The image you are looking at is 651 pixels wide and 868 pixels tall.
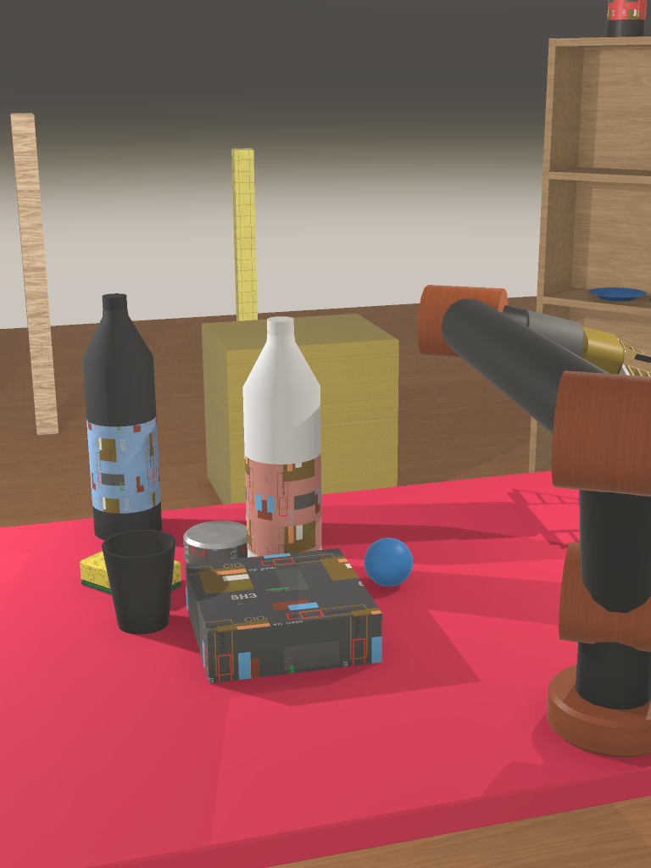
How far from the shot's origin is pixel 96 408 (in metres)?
1.460

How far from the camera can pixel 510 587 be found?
1.369m

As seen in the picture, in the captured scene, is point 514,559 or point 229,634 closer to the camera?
point 229,634

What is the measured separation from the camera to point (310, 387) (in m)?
1.311

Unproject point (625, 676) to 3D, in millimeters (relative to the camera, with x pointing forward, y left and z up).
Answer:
(1030, -263, -212)

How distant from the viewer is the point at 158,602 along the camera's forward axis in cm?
125.3

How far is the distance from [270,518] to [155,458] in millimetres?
238

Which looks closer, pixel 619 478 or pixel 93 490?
pixel 619 478

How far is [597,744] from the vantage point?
1028mm

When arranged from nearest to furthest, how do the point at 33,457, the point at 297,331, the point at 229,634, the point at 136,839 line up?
the point at 136,839 → the point at 229,634 → the point at 297,331 → the point at 33,457

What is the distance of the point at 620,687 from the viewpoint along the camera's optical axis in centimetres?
103.3

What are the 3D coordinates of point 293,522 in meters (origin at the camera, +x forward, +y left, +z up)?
(1.339, 0.036, -0.101)

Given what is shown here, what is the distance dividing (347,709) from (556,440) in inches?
15.35

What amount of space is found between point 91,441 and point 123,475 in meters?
0.060

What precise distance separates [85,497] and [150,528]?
78.08 inches

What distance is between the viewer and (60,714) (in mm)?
1104

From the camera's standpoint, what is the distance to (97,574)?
1360 mm
